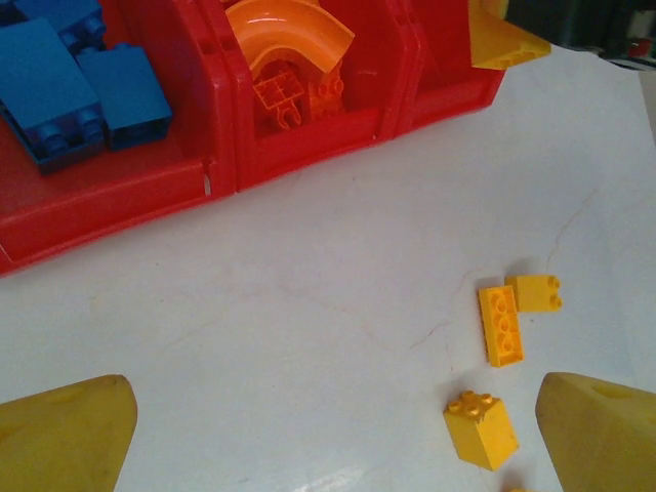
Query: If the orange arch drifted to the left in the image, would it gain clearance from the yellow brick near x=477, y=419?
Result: yes
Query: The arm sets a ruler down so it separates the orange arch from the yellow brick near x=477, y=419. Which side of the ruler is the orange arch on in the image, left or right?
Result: left
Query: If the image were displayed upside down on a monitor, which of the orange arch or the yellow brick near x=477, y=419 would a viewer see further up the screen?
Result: the yellow brick
